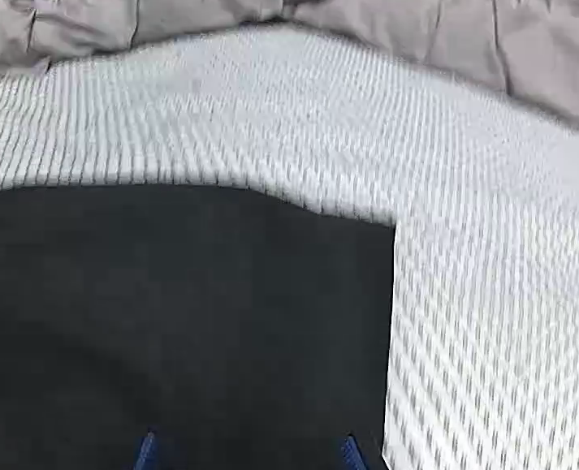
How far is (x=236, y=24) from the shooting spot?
483 mm

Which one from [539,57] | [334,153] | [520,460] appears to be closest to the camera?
[520,460]

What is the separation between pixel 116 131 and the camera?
1.098 ft

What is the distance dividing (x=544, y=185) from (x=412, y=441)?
0.21 meters

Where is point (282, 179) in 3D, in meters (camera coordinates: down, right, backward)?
(-0.032, -0.004, -0.288)

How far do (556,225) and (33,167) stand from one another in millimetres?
331

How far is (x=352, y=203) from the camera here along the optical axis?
273 millimetres

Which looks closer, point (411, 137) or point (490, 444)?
point (490, 444)

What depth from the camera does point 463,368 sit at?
19.6 centimetres

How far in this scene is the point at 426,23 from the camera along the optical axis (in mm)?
440

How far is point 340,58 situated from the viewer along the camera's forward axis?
434 mm

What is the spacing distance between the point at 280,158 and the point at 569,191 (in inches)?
7.59

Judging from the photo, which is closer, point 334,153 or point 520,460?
point 520,460

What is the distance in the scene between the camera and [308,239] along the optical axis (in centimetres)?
23.7

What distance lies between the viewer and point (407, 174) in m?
0.30

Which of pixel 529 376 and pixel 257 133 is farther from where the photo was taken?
pixel 257 133

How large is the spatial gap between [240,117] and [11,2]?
0.32 m

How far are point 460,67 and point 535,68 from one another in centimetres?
7.0

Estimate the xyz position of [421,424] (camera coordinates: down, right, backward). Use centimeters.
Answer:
(6.9, 5.1, -17.6)

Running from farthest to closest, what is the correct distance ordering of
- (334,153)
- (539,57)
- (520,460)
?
(539,57) → (334,153) → (520,460)

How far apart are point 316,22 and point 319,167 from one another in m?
0.25

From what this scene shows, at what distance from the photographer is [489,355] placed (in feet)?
0.66

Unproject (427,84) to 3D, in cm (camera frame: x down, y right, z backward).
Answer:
(-13.0, 11.7, -40.2)
